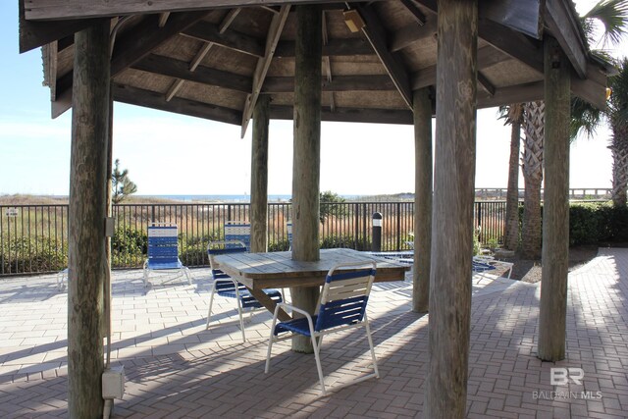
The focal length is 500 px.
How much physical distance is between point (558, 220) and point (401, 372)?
6.19ft

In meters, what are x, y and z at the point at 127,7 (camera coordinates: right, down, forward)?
(-1.09, -1.17, 2.88)

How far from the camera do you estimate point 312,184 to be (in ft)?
14.8

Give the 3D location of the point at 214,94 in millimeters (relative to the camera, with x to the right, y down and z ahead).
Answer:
(-1366, -1574, 6805)

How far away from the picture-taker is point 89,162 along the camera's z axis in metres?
3.09

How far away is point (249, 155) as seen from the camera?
649 centimetres

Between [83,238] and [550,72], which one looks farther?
[550,72]

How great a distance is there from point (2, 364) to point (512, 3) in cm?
465

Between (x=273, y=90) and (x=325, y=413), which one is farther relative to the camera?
(x=273, y=90)

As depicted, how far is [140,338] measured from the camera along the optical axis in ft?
16.3

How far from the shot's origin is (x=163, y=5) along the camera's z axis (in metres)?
2.85

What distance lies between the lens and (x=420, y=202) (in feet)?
19.5

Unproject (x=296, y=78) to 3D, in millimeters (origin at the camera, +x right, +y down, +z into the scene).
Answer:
(-155, -1177, 4477)

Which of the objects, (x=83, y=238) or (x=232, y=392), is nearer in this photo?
(x=83, y=238)

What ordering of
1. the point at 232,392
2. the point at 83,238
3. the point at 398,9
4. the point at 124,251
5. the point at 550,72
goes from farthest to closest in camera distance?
the point at 124,251, the point at 398,9, the point at 550,72, the point at 232,392, the point at 83,238

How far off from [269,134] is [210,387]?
11.1 feet

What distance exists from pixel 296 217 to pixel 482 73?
2.85 m

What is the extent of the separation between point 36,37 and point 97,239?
48.6 inches

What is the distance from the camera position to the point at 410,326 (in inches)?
214

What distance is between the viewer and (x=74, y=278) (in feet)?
10.2

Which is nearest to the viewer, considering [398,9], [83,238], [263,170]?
[83,238]

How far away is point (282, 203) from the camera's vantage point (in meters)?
10.9

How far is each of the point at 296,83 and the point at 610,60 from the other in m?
10.9
